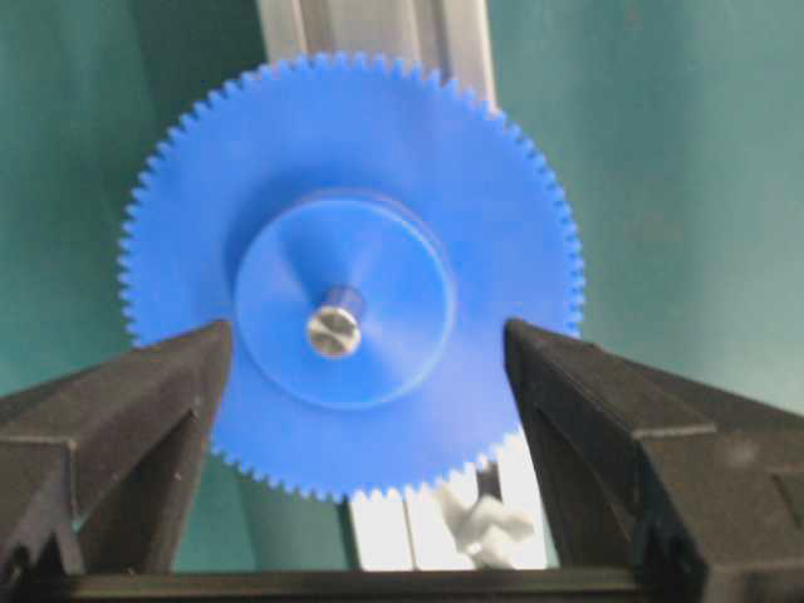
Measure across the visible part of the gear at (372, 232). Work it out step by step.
Physical size ≈ 12.3 cm
Edges: (223, 456), (466, 93)
Apparent size = √((466 - 223)² + (456 - 93)²) = 437 px
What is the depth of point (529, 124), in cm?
24.6
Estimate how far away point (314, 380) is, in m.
0.21
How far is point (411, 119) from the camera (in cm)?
19.9
